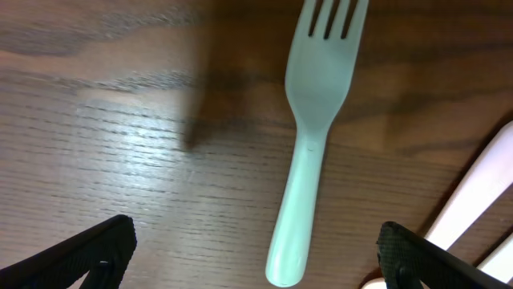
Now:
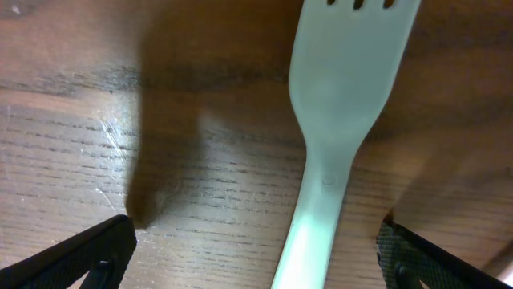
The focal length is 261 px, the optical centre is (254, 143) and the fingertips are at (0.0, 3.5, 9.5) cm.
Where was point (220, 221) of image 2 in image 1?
[232, 188]
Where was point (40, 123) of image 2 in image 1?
[109, 112]
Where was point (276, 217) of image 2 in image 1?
[275, 184]
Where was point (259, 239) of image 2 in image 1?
[261, 203]
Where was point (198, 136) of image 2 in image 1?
[221, 121]
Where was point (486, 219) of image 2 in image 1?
[421, 181]
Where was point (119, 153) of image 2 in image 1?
[164, 134]
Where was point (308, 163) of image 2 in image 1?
[297, 135]
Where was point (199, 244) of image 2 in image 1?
[216, 208]
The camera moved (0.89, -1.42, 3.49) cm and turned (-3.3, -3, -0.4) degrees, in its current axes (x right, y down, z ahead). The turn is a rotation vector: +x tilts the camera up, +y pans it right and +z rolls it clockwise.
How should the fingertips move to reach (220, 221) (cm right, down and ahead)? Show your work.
Same point in image 1: (232, 188)
Lens distortion: small
Without the rotation = (232, 188) rotated by (3.3, 3, 0.4) degrees = (246, 172)
Shift in y = 172 - 221 = -49 px
Pixels from centre = 172 - 143 = 29 px
Depth = (focal length × move down - pixels from centre × move ahead) / shift = (261 × (-1.42) - 29 × 3.49) / (-49) = (-370.62 - 101.21) / (-49) = -471.83 / (-49) = 9.6 cm
Right of the camera = (x - centre x) × depth / focal length = (220 - 254) × 9.6 / 261 = -1.3 cm
Down from the camera = (y - centre y) × depth / focal length = (221 - 143) × 9.6 / 261 = 2.9 cm
From the fingertips = (right, down, depth) - fingertips = (-1.3, 2.9, 9.6) - (0.0, 3.5, 9.5) = (-1.3, -0.6, 0.1) cm
If I closed now, would that point be between the fingertips? yes
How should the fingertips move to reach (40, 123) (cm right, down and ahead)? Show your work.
Same point in image 1: (109, 112)
Lens distortion: small
Without the rotation = (109, 112) rotated by (3.3, 3, 0.4) degrees = (126, 97)
Shift in x = 126 - 40 = 86 px
Pixels from centre = 126 - 254 = -128 px
Depth = (focal length × move right - pixels from centre × move ahead) / shift = (261 × 0.89 - (-128) × 3.49) / 86 = (232.29 - (-446.72)) / 86 = 679.01 / 86 = 7.9 cm
Right of the camera = (x - centre x) × depth / focal length = (40 - 254) × 7.9 / 261 = -6.5 cm
Down from the camera = (y - centre y) × depth / focal length = (123 - 143) × 7.9 / 261 = -0.6 cm
From the fingertips = (right, down, depth) - fingertips = (-6.5, -0.6, 7.9) - (0.0, 3.5, 9.5) = (-6.5, -4.1, -1.6) cm
If I closed now, would that point be between the fingertips? no
